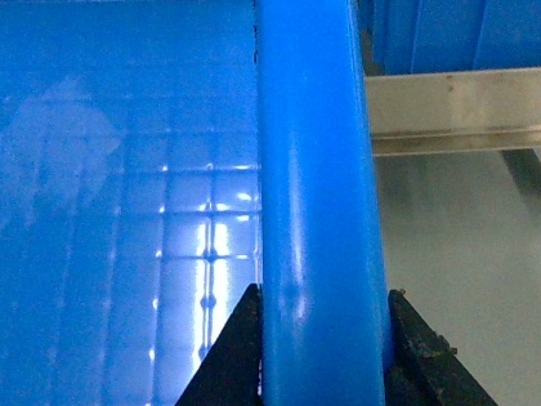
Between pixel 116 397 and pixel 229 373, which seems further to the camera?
pixel 116 397

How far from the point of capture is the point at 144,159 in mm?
249

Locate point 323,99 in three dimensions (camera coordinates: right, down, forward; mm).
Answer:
(8, -16, 81)

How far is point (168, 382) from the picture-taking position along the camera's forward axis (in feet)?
0.704

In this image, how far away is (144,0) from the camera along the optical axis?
0.277 meters

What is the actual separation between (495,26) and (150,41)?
369 mm

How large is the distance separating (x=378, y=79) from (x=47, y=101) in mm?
361

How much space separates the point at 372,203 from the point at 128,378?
0.554ft

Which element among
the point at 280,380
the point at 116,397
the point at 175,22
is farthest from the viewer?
the point at 175,22

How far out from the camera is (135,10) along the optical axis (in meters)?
0.275

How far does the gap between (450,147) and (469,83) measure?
93 mm

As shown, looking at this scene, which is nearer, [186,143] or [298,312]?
[298,312]

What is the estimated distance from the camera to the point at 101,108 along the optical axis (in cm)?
25.7

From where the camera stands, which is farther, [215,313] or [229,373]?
[215,313]

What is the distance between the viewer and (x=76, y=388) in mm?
210

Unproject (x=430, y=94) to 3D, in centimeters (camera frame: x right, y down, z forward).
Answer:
(16.4, -11.2, 52.2)

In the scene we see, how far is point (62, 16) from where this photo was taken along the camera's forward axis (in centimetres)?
27.3

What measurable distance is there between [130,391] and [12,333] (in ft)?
0.191

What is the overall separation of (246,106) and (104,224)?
0.300 ft

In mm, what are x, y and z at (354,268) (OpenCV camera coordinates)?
(12, 9, 74)

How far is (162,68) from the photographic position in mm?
266

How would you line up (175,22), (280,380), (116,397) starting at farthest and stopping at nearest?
(175,22) → (116,397) → (280,380)

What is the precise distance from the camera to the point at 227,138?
255 millimetres
